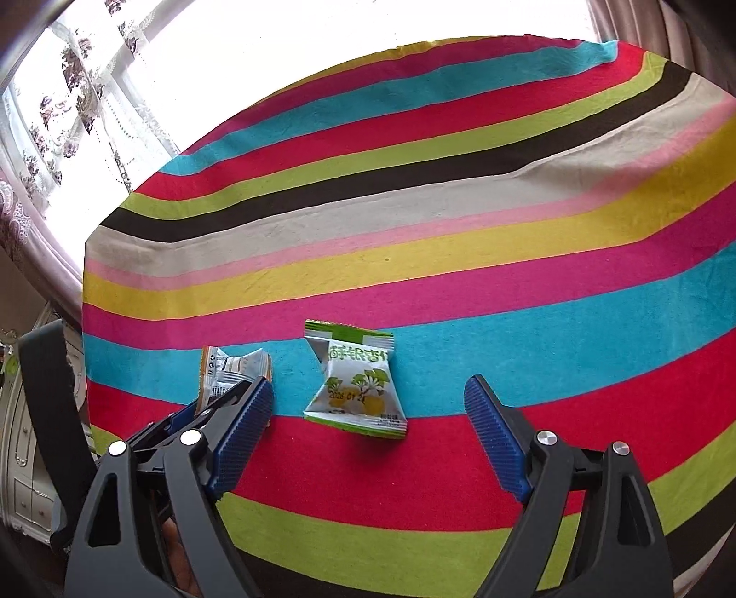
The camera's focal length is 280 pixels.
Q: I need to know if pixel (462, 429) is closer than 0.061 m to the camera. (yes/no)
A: no
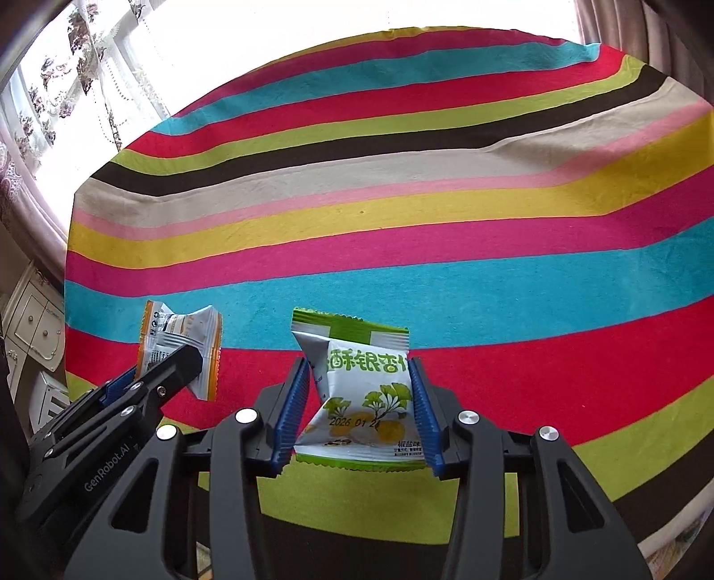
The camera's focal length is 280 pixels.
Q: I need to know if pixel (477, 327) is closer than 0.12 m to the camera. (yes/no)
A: no
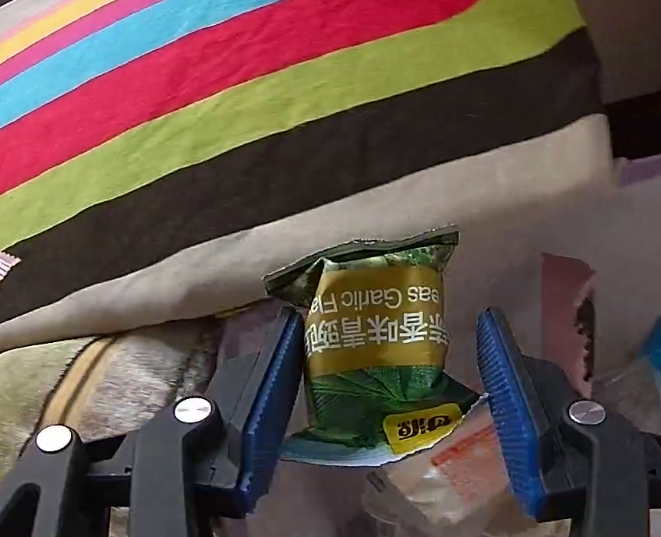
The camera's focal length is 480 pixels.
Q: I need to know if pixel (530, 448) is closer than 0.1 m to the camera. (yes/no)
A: yes
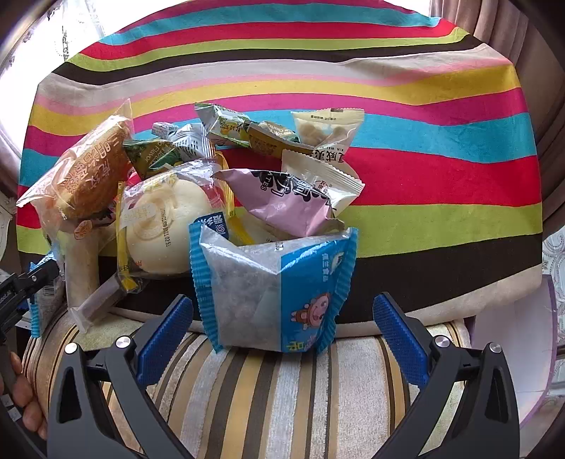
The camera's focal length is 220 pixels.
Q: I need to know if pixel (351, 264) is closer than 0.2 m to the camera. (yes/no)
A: yes
